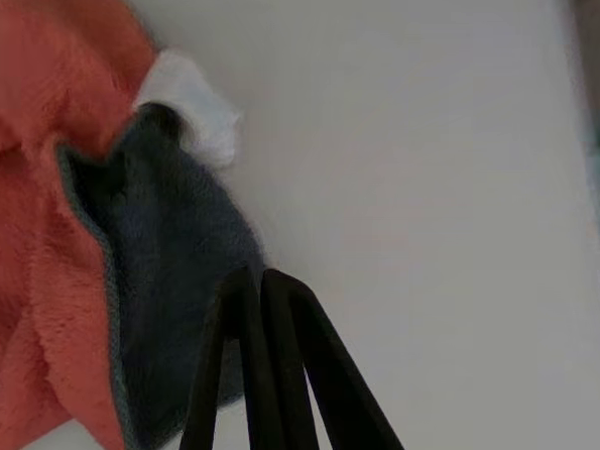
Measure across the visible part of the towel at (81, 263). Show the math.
Real size ~ 16.0 cm
Opposite edges: (55, 427), (125, 0)
Size in the image = sqrt((125 - 55)**2 + (427 - 0)**2) = 433 px
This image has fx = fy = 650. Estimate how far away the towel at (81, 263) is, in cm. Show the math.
Depth = focal length * real size / size in the image = 650 * 16.0 / 433 = 24.0 cm
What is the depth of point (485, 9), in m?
0.26
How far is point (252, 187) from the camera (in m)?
0.25
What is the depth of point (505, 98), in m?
0.26
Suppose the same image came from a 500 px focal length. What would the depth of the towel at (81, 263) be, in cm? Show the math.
Depth = focal length * real size / size in the image = 500 * 16.0 / 433 = 18.5 cm
